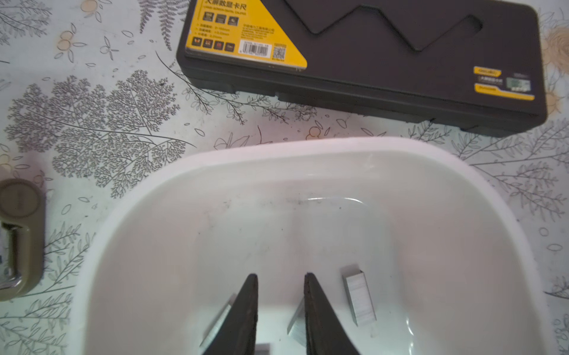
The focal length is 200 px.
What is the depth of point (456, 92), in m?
0.13
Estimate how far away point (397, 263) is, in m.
0.13
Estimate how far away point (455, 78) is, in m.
0.13
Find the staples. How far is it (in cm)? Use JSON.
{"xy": [359, 295], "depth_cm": 12.5}
